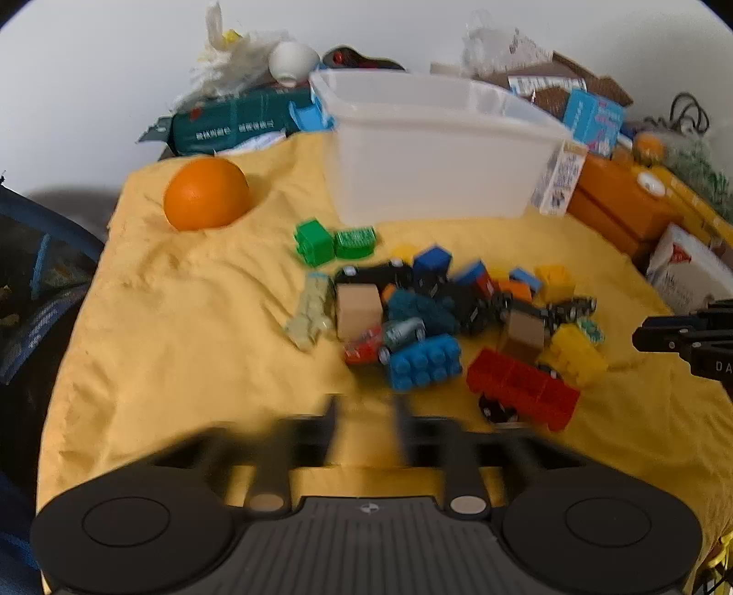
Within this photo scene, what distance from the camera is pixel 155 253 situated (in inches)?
10.69

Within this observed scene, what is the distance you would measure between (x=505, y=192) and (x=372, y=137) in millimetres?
177

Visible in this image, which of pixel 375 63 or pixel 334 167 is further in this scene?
pixel 375 63

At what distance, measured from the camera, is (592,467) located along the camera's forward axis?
0.06 metres

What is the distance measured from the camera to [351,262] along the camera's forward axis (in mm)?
302

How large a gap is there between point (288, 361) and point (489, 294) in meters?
0.17

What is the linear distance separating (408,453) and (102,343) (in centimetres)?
24.2

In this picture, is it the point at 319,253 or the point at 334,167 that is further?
the point at 334,167

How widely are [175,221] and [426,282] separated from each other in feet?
0.84

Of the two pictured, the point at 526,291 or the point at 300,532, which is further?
the point at 526,291

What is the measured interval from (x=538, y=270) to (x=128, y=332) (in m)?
0.37

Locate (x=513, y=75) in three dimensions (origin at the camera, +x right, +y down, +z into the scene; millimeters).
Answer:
(284, -483, 484)

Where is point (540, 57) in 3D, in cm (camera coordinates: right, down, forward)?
(38.8, -59.7, 50.9)

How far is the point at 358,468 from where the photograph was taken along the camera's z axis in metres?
0.18

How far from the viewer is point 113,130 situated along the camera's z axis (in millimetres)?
511

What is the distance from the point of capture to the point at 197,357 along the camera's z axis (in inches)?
8.56

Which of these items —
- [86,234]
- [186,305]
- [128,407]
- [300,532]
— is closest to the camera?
[300,532]

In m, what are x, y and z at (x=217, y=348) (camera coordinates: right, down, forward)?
(-0.105, 0.017, 0.224)

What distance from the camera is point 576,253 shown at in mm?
349

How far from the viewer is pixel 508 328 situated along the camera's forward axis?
0.23 m

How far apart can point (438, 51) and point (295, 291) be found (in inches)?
28.55

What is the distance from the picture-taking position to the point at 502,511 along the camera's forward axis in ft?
0.19

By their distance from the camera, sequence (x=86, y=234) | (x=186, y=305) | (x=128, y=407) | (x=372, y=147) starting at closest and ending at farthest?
(x=128, y=407) → (x=186, y=305) → (x=372, y=147) → (x=86, y=234)
